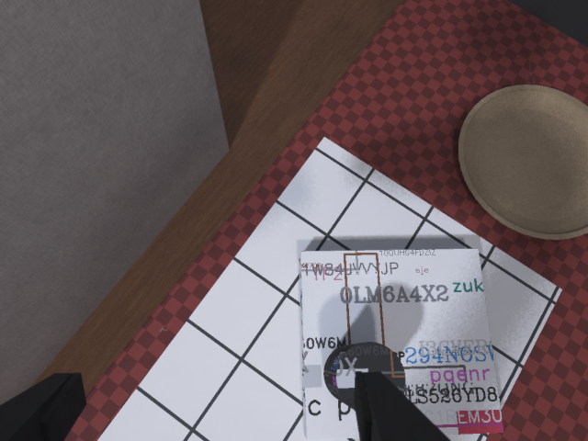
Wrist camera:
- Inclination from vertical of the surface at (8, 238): 0°
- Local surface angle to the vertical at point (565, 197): 90°
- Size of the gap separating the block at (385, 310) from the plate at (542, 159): 0.035 metres
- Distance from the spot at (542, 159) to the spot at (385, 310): 0.194 metres
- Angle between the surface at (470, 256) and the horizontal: 0°
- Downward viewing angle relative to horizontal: 73°
